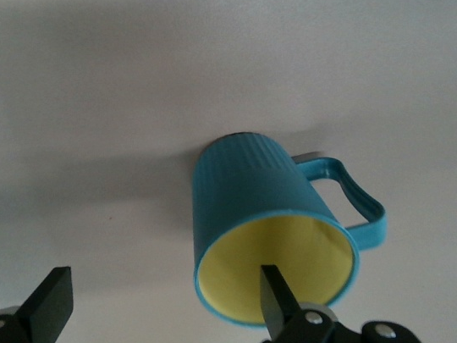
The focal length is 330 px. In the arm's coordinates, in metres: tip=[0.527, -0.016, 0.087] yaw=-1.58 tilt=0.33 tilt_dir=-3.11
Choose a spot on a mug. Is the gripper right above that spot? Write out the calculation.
Mug: at (260, 212)
Where the gripper would land: (170, 181)
Error right in the image ≈ 0.043 m
Error up in the image ≈ 0.037 m (as if seen from straight overhead; perspective puts the point's pixel below the landing spot)
Image right, in the arm's axes = (cos(yaw), sin(yaw)) = (cos(-1.58), sin(-1.58)) = (-0.009, -1.000)
Image up, in the arm's axes = (-sin(yaw), cos(yaw)) = (1.000, -0.009)
Move = error right × image right + error up × image up = 0.043 × (-0.009, -1.000) + 0.037 × (1.000, -0.009) = (0.037, -0.043) m
Target = tip + move = (0.527, -0.016) + (0.037, -0.043) = (0.564, -0.059) m
Length of the move = √(0.037² + (-0.043)²) = 0.057 m
Lined up (within 0.02 m)? 0.057 ≥ 0.02, so no
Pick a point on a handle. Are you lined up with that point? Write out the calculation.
Handle: at (369, 235)
Where the gripper would land: (170, 181)
Error right in the image ≈ 0.105 m
Error up in the image ≈ 0.013 m (as if seen from straight overhead; perspective puts the point's pixel below the landing spot)
Image right, in the arm's axes = (cos(yaw), sin(yaw)) = (cos(-1.58), sin(-1.58)) = (-0.009, -1.000)
Image up, in the arm's axes = (-sin(yaw), cos(yaw)) = (1.000, -0.009)
Move = error right × image right + error up × image up = 0.105 × (-0.009, -1.000) + 0.013 × (1.000, -0.009) = (0.012, -0.105) m
Target = tip + move = (0.527, -0.016) + (0.012, -0.105) = (0.539, -0.121) m
Length of the move = √(0.012² + (-0.105)²) = 0.106 m
Lined up (within 0.02 m)? 0.106 ≥ 0.02, so no
